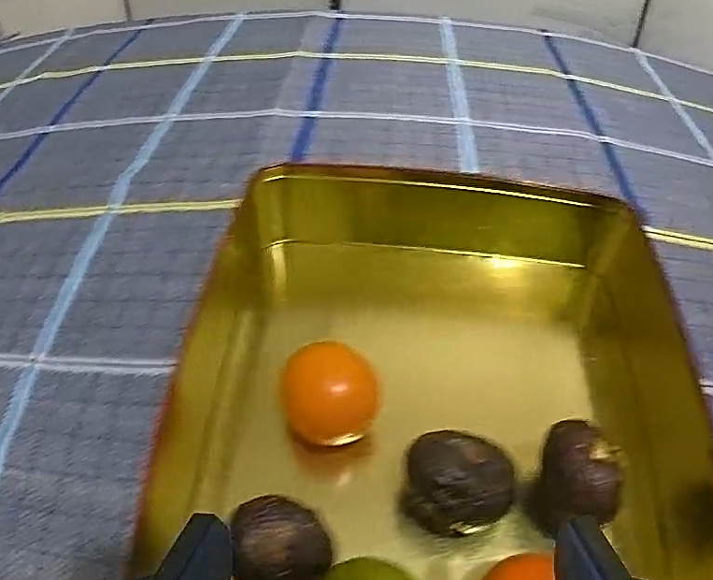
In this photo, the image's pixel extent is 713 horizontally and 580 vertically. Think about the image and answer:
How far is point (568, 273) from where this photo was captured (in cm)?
27.6

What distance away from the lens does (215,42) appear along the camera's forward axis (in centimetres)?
49.2

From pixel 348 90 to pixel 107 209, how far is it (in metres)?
0.20

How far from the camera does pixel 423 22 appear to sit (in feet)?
1.74

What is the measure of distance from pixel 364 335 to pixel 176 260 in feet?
0.35

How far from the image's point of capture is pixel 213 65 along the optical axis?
0.45 metres

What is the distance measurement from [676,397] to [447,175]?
0.14 m

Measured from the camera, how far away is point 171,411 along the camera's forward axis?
16.5cm

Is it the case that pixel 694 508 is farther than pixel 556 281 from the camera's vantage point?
No

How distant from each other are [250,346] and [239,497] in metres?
0.07

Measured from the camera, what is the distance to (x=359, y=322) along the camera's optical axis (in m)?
0.25

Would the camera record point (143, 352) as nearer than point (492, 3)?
Yes

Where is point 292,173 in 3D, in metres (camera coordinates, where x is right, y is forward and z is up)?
(-0.029, 0.255, 0.053)

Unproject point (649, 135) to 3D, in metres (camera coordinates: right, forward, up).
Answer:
(0.224, 0.395, 0.127)

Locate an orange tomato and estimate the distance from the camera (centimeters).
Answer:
(330, 391), 19.2 centimeters

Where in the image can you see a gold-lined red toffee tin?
(463, 225)

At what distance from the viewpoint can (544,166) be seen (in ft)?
1.15

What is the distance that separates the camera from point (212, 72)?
44.1 centimetres

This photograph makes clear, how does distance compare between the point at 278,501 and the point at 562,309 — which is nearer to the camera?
the point at 278,501
